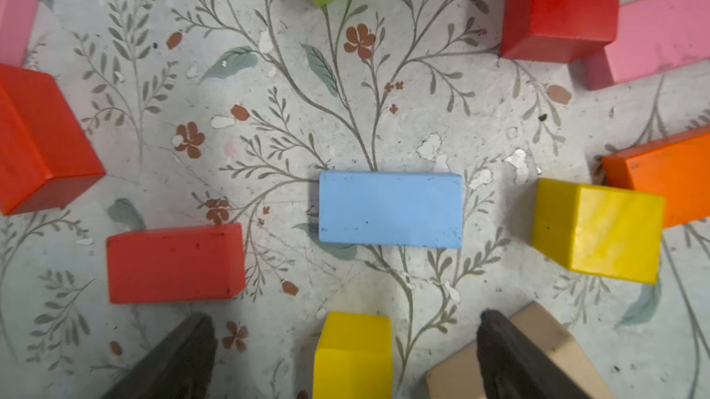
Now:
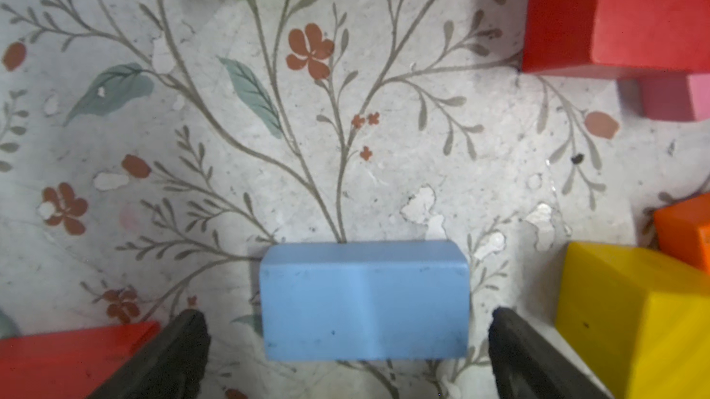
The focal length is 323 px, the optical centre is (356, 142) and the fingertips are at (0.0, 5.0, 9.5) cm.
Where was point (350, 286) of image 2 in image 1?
[380, 189]
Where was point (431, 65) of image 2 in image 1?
[439, 51]
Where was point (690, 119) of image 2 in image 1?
[612, 82]
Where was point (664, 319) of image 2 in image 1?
[591, 203]
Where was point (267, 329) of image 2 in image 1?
[322, 219]
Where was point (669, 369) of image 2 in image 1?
[598, 239]
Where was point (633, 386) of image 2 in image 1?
[573, 252]
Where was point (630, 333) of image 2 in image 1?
[569, 213]
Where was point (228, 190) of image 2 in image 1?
[298, 131]
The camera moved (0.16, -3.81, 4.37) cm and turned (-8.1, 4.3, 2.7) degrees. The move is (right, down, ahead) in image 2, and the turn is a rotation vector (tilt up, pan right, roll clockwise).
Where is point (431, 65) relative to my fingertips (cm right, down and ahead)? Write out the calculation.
Same point in image 1: (439, 51)
Lens distortion: small
Corrected for the turn = (439, 51) rotated by (8.1, -4.3, -2.7) degrees = (412, -2)
Shift in y = -2 - 65 = -67 px
Pixels from centre = -2 - 142 = -144 px
Depth = (focal length * move down - pixels from centre * move ahead) / shift = (323 * (-3.81) - (-144) * 4.37) / (-67) = (-1230.63 - (-629.28)) / (-67) = -601.35 / (-67) = 9.0 cm
Right of the camera = (x - centre x) * depth / focal length = (431 - 356) * 9.0 / 323 = 2.1 cm
Down from the camera = (y - centre y) * depth / focal length = (65 - 142) * 9.0 / 323 = -2.1 cm
From the fingertips = (right, down, depth) - fingertips = (2.1, -2.1, 9.0) - (0.0, 5.0, 9.5) = (2.1, -7.1, -0.5) cm
If I closed now, would that point be between the fingertips? no
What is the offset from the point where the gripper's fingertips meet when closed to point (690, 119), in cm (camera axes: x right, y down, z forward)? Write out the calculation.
Same point in image 1: (612, 82)
Lens distortion: small
Corrected for the turn = (612, 82) rotated by (8.1, -4.3, -2.7) degrees = (579, 26)
Shift in x = 579 - 690 = -111 px
Pixels from centre = 579 - 356 = 223 px
Depth = (focal length * move right - pixels from centre * move ahead) / shift = (323 * 0.16 - 223 * 4.37) / (-111) = (51.68 - 974.51) / (-111) = -922.83 / (-111) = 8.3 cm
Right of the camera = (x - centre x) * depth / focal length = (690 - 356) * 8.3 / 323 = 8.6 cm
Down from the camera = (y - centre y) * depth / focal length = (119 - 142) * 8.3 / 323 = -0.6 cm
From the fingertips = (right, down, depth) - fingertips = (8.6, -0.6, 8.3) - (0.0, 5.0, 9.5) = (8.6, -5.6, -1.2) cm
If I closed now, would that point be between the fingertips? no
